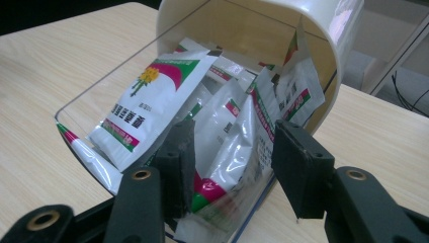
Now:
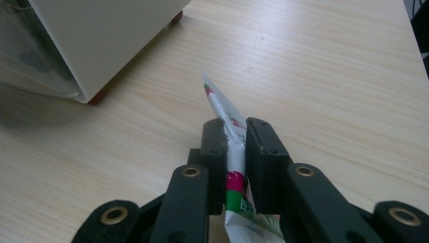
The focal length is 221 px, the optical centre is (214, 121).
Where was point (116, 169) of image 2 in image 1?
out of view
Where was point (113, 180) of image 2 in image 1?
out of view
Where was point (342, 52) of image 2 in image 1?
[400, 184]
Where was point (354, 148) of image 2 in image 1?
out of view
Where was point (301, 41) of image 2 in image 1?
[369, 169]
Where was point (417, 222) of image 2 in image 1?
on the gripper
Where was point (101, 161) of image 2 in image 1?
out of view
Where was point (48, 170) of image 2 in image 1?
out of view
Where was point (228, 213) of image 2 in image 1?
on the gripper
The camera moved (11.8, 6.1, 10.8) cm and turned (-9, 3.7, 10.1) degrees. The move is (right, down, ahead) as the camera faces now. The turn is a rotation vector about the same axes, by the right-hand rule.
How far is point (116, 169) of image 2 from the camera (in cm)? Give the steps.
In image 1: out of view, so can't triangulate
Depth ~ 13.1 cm
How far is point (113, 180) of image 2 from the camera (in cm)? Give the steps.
In image 1: out of view, so can't triangulate
Depth ~ 12.7 cm
